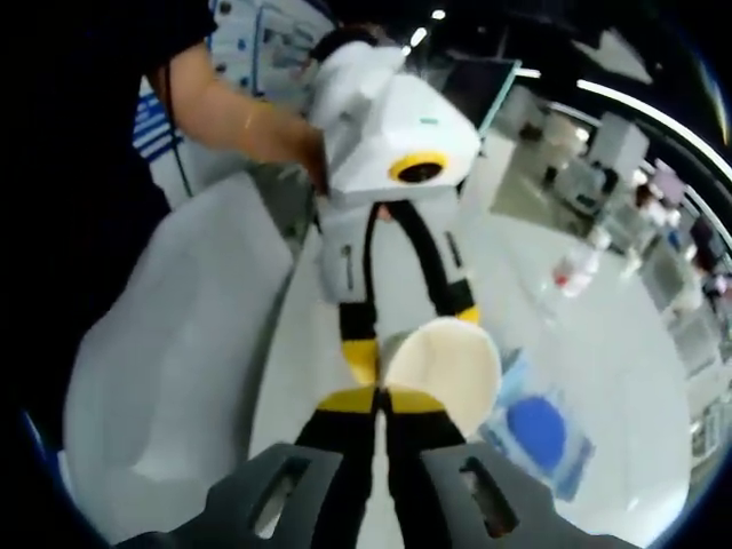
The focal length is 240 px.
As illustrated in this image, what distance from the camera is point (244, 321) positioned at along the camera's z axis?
25.6cm

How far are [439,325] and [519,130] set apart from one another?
5469 millimetres

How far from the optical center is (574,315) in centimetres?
35.0

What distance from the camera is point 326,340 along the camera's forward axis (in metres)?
0.276

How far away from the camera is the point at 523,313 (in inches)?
13.32

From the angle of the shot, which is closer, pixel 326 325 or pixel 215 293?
pixel 215 293

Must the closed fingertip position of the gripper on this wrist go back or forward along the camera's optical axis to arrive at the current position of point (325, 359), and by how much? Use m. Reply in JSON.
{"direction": "forward", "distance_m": 0.132}

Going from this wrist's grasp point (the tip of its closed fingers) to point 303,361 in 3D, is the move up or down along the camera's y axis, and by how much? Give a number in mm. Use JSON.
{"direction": "down", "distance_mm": 37}

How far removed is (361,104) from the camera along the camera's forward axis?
0.079 meters

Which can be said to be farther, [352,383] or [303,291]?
[303,291]

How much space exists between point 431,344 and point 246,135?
22.7cm

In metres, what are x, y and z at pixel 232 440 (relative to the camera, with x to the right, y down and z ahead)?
(-0.154, 0.174, 0.186)

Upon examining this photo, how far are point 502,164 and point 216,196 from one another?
1.980 meters

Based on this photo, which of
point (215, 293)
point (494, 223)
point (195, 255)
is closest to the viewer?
point (195, 255)

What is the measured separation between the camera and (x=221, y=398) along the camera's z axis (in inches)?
7.90

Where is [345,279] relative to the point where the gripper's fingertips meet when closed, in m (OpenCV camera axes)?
(-0.028, -0.055, 0.008)

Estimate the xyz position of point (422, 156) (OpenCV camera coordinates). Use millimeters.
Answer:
(19, -49, 87)

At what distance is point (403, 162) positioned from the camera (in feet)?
0.299

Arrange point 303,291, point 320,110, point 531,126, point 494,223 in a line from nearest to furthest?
point 320,110
point 303,291
point 494,223
point 531,126

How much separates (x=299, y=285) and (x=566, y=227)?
130.25 inches

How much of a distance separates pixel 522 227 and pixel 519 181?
347.3 cm

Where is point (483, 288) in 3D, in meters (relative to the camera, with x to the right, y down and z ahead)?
(0.172, 0.015, 0.364)

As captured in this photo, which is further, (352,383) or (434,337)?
(352,383)

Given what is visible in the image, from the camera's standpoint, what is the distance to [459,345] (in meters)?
0.132

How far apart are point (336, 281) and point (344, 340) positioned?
1.31 inches

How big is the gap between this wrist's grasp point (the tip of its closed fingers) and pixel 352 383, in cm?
13.5

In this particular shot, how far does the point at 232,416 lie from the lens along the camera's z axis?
7.95 inches
